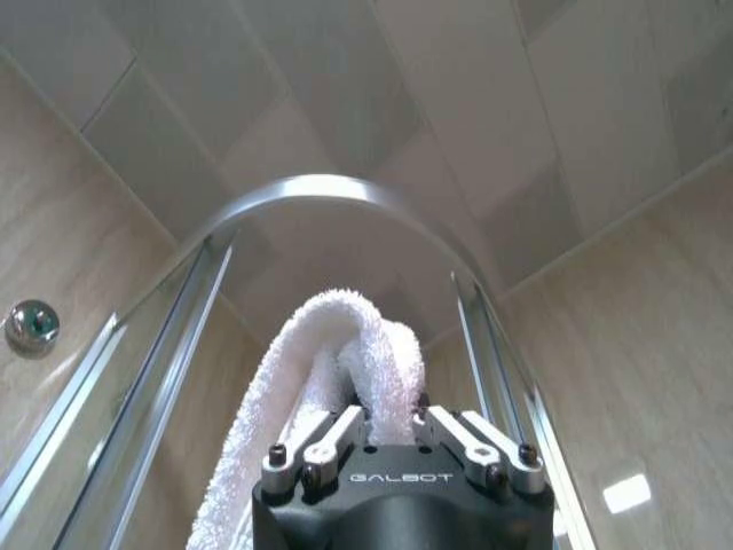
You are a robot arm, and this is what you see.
**Along the viewing direction, how far away is the surface at (266, 173)? Report lengths in mm. Reply in plain English.**
The surface at (266, 173) has a depth from the camera of 1182 millimeters.

**Along the viewing direction, how far away is the surface at (72, 47)? Report lengths in mm. Reply in plain English.**
The surface at (72, 47) has a depth from the camera of 1024 millimeters.

**Along the viewing direction, how far away is the surface at (75, 421)? Report lengths in mm. Reply in plain English.**
The surface at (75, 421) has a depth from the camera of 813 millimeters.

**Along the viewing direction, how far away is the surface at (101, 218)? Report lengths in mm. Reply in plain English.**
The surface at (101, 218) has a depth from the camera of 1096 millimeters.

**Along the viewing direction, how far away is the surface at (538, 205)? Report lengths in mm. Reply in plain English.**
The surface at (538, 205) has a depth from the camera of 1217 millimeters.

**Along the viewing direction, how far away is the surface at (675, 433)? Report lengths in mm. Reply in plain English.**
The surface at (675, 433) has a depth from the camera of 846 millimeters.

**How much distance lies between the surface at (538, 205) and the surface at (572, 36), point to point? Report lengths in mm. Reply in plain English.**
The vector from the surface at (538, 205) to the surface at (572, 36) has a length of 383 millimeters.

